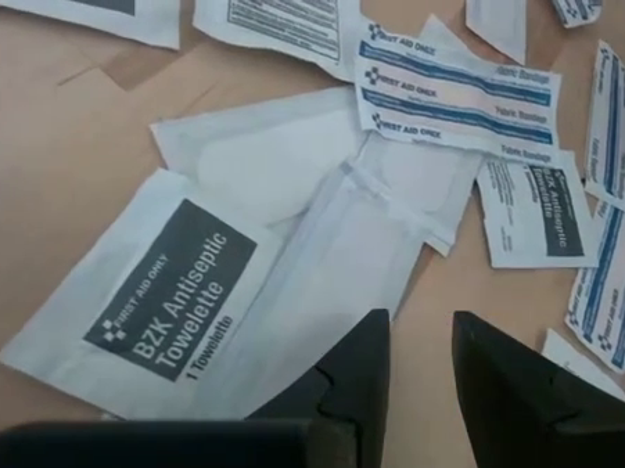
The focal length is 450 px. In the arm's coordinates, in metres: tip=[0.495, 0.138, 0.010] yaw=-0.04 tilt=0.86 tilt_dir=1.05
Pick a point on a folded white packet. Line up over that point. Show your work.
Folded white packet: at (349, 243)
Spot straight below the gripper: (384, 338)
Error right in the picture ≈ -0.012 m
Error up in the picture ≈ 0.026 m
Picture right, in the arm's axes = (cos(yaw), sin(yaw)) = (cos(-0.04), sin(-0.04)) = (0.999, -0.040)
Picture up, in the arm's axes = (-sin(yaw), cos(yaw)) = (0.040, 0.999)
Move = error right × picture right + error up × picture up = -0.012 × (0.999, -0.040) + 0.026 × (0.040, 0.999) = (-0.011, 0.026) m
Target = tip + move = (0.495, 0.138) + (-0.011, 0.026) = (0.484, 0.164) m
Distance to move = √((-0.011)² + 0.026²) = 0.028 m
Lined up before moving (within 0.02 m)? 0.028 ≥ 0.02, so no
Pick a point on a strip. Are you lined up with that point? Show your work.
Strip: at (459, 92)
Spot straight below the gripper: (384, 338)
Error right in the picture ≈ 0.028 m
Error up in the picture ≈ 0.092 m
Picture right, in the arm's axes = (cos(yaw), sin(yaw)) = (cos(-0.04), sin(-0.04)) = (0.999, -0.040)
Picture up, in the arm's axes = (-sin(yaw), cos(yaw)) = (0.040, 0.999)
Move = error right × picture right + error up × picture up = 0.028 × (0.999, -0.040) + 0.092 × (0.040, 0.999) = (0.032, 0.091) m
Target = tip + move = (0.495, 0.138) + (0.032, 0.091) = (0.527, 0.229) m
Distance to move = √(0.032² + 0.091²) = 0.096 m
Lined up (within 0.02 m)? 0.096 ≥ 0.02, so no
